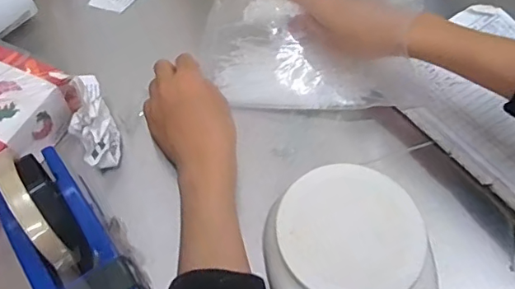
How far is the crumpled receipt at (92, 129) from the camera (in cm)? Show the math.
Opposite edges: (73, 77), (113, 169)
Physical size: about 8.7 cm
Apparent size = sqrt((113 - 73)^2 + (169 - 77)^2) = 100 px
Focal length: about 510 px
Distance = focal length * physical size / apparent size = 510 * 8.7 / 100 = 44.4 cm
